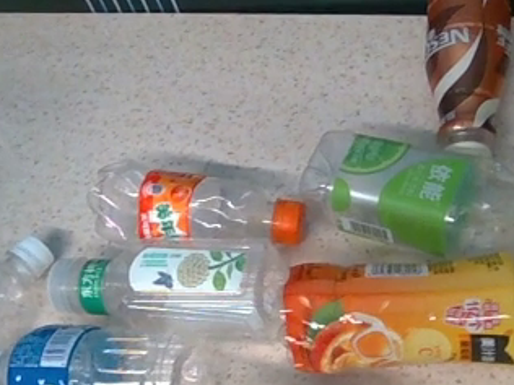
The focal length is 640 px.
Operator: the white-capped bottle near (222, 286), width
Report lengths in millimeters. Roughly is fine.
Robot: 49 millimetres
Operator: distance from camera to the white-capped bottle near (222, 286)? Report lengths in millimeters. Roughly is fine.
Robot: 382 millimetres
